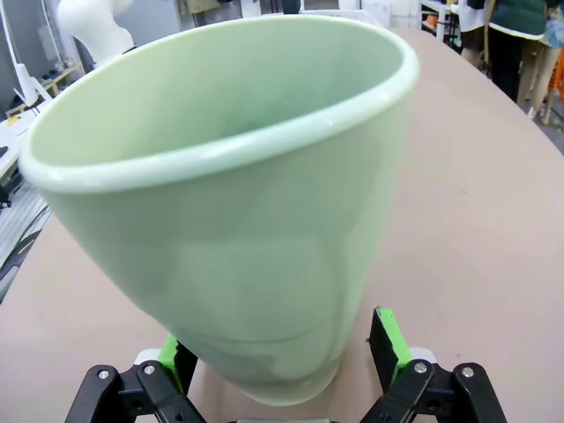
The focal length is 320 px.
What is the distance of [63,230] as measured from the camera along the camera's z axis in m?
0.271

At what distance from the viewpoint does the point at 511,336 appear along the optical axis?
0.516ft

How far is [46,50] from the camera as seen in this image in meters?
2.147

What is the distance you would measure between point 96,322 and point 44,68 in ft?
10.787

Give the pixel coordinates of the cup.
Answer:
[239,203]

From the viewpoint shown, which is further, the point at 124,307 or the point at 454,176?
the point at 454,176

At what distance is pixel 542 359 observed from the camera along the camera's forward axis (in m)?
0.141

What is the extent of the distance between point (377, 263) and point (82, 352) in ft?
0.705

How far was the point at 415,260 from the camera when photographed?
0.208 metres

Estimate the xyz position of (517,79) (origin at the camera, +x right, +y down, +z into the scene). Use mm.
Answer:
(1225, -755, 1242)

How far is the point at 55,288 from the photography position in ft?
0.727

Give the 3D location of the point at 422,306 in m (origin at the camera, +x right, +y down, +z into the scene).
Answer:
(0.087, 0.051, 0.184)

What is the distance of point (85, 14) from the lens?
477mm

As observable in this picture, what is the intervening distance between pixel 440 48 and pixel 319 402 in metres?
0.679

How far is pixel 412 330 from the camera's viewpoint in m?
0.174

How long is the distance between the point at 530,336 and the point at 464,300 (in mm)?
54

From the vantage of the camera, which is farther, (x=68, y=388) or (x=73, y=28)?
(x=73, y=28)
